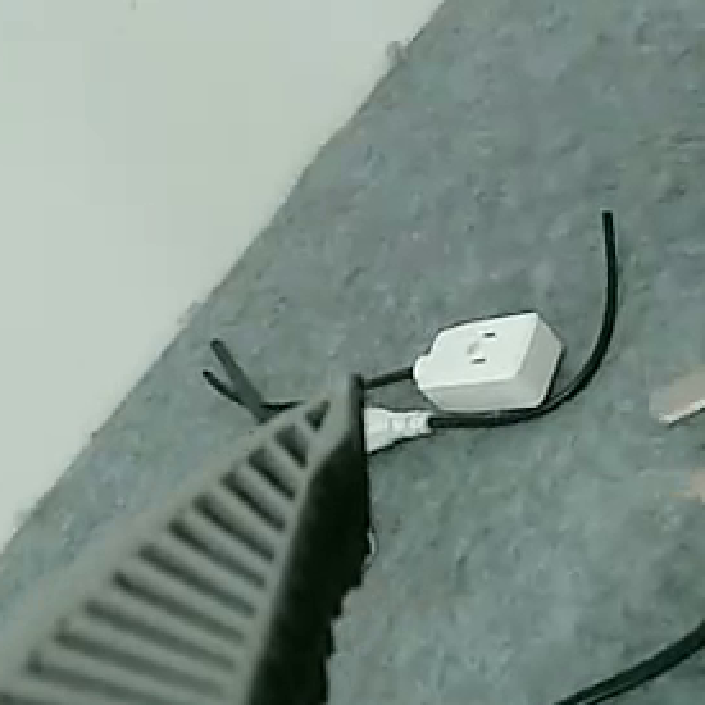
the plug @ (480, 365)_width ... 0.03 metres
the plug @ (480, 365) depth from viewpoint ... 0.41 metres
